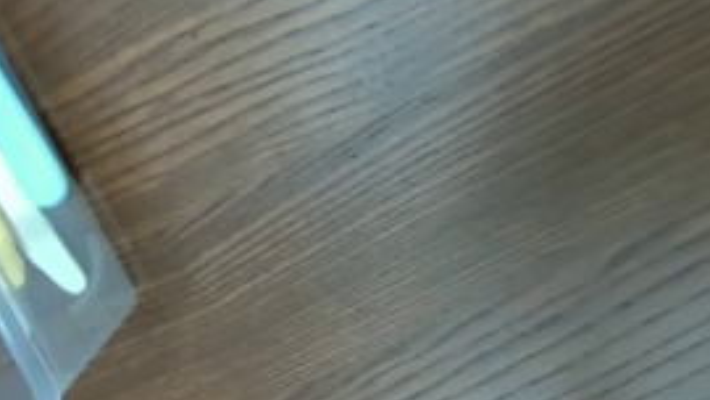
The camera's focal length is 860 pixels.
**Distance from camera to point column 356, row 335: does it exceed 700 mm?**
No.

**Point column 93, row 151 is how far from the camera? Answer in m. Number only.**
0.372

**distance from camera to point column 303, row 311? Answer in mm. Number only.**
376

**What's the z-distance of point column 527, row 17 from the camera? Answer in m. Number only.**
0.325

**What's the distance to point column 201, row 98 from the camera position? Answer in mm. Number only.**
357

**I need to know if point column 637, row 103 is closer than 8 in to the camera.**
No.

